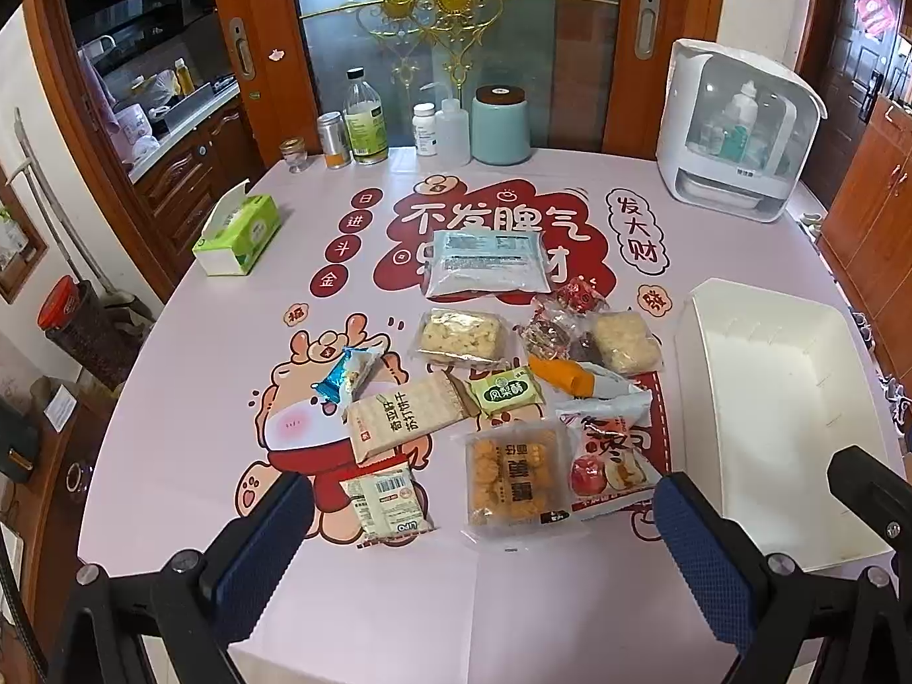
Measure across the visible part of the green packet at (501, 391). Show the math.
True size ≈ 6.4 cm
Endpoints: (473, 398), (535, 383)
Size in the image = √((535 - 473)² + (398 - 383)²) = 64 px
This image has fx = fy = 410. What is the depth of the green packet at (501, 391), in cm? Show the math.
Distance from the camera = focal length · true size / size in the image = 410 · 6.4 / 64 = 41.0 cm
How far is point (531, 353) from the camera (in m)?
0.44
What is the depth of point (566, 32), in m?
0.56
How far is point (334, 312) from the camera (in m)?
0.49
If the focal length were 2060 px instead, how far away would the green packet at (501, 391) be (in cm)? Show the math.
Distance from the camera = focal length · true size / size in the image = 2060 · 6.4 / 64 = 206.0 cm
